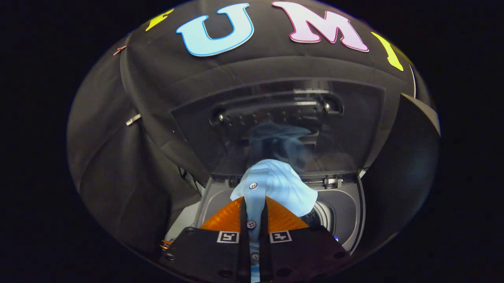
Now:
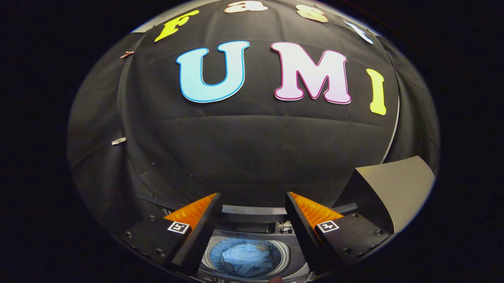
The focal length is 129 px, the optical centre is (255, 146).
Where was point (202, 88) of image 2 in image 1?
[210, 43]
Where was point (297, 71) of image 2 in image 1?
[307, 21]
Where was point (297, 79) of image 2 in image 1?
[309, 26]
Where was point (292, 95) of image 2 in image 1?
[309, 38]
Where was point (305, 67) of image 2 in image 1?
[313, 19]
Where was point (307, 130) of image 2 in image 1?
[333, 71]
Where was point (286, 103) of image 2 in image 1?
[305, 45]
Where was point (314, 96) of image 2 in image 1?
[331, 40]
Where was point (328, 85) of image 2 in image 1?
[342, 34]
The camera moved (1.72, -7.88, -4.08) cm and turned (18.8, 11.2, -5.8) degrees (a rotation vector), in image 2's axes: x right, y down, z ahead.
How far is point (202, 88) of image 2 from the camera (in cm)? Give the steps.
In image 1: (210, 43)
Lens distortion: too large to triangulate
Estimated depth ≈ 42.9 cm
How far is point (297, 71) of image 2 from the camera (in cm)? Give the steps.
In image 1: (307, 21)
Lens distortion: too large to triangulate
Estimated depth ≈ 39.9 cm
